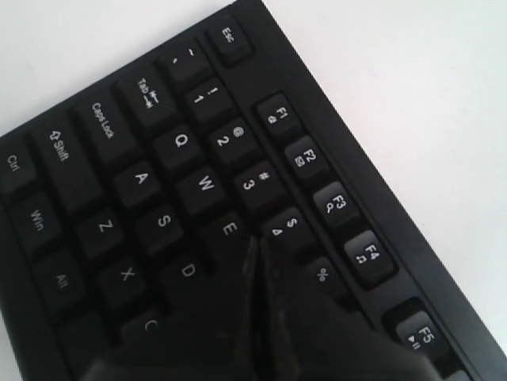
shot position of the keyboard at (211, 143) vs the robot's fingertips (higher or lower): higher
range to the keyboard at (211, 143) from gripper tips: 53mm
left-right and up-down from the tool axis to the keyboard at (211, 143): left: 16mm, up: 34mm
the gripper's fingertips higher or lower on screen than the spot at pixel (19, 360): higher
